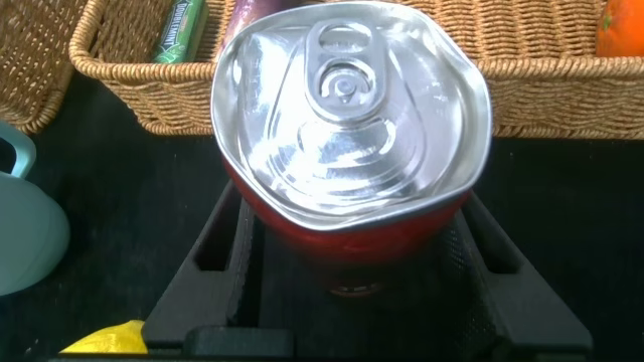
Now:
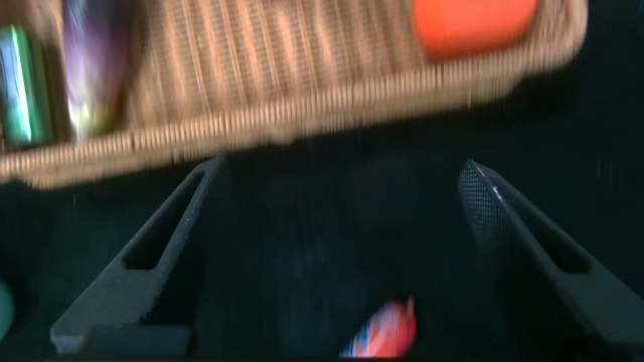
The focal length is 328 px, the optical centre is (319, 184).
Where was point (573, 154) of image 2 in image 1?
out of view
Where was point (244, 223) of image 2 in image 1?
hidden
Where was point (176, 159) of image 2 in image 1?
hidden
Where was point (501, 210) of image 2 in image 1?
on the gripper
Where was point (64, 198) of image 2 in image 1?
[166, 150]
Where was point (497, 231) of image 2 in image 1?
on the gripper
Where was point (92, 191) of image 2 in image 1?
[196, 150]
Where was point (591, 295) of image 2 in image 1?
on the gripper
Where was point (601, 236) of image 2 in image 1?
out of view
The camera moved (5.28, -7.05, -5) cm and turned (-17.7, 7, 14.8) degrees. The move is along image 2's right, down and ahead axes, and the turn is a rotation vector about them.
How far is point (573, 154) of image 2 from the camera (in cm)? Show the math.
In image 1: out of view, so can't triangulate
Depth by eye: about 23.1 cm
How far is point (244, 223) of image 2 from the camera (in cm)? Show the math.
In image 1: hidden, so can't triangulate
Depth by eye: about 23.6 cm
